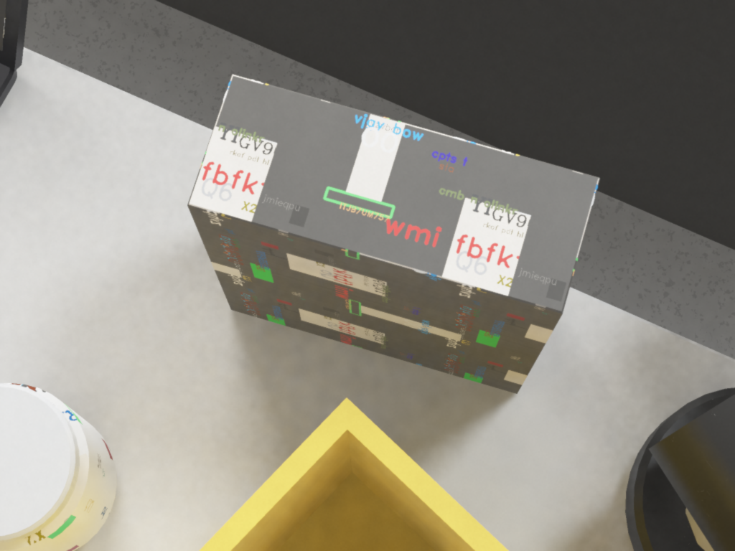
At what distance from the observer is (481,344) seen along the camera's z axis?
2.436 ft

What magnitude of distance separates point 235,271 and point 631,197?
0.815m

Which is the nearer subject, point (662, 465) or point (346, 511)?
point (662, 465)

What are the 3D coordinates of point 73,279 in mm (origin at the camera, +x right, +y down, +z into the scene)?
(-167, 2, 856)

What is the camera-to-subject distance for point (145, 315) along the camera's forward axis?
85.0 centimetres

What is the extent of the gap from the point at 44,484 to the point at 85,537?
0.089 m

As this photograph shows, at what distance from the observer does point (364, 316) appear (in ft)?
2.498

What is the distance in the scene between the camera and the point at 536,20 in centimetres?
121.2

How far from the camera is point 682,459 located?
69.8cm

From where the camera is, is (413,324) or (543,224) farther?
(413,324)

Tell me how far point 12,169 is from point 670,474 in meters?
0.413

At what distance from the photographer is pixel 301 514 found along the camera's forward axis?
2.545 feet

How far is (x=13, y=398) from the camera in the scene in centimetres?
72.9

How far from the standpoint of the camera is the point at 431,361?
820mm

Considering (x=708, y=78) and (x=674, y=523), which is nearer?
(x=674, y=523)

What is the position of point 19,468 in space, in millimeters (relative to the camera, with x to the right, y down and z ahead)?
(-167, 93, 721)

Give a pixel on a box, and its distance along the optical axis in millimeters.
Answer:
[388, 233], 645 millimeters

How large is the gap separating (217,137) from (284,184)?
0.120 ft
